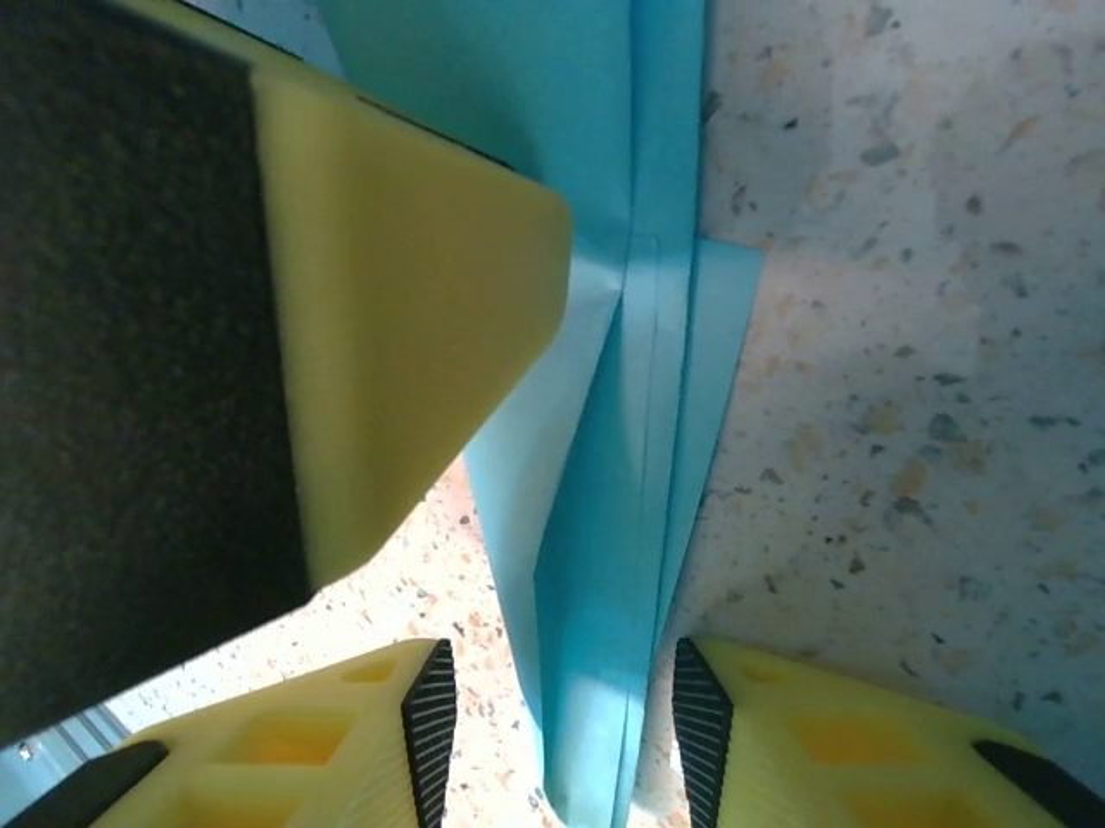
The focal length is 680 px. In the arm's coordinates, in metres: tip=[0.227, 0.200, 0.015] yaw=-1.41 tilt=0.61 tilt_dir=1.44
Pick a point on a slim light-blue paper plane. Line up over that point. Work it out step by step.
Slim light-blue paper plane: pixel (603, 518)
Spot straight below the gripper: (593, 644)
Error right in the image ~ 0.001 m
Error up in the image ~ 0.020 m
Image right, in the arm's axes = (cos(yaw), sin(yaw)) = (cos(-1.41), sin(-1.41)) = (0.160, -0.987)
Image up, in the arm's axes = (-sin(yaw), cos(yaw)) = (0.987, 0.160)
Move = error right * image right + error up * image up = 0.001 * (0.160, -0.987) + 0.020 * (0.987, 0.160) = (0.020, 0.002) m
Target = tip + move = (0.227, 0.200) + (0.020, 0.002) = (0.247, 0.202) m
Distance to move = sqrt(0.020**2 + 0.002**2) = 0.02010 m
Lined up already (within 0.02 m)? 0.02010 >= 0.02, so no
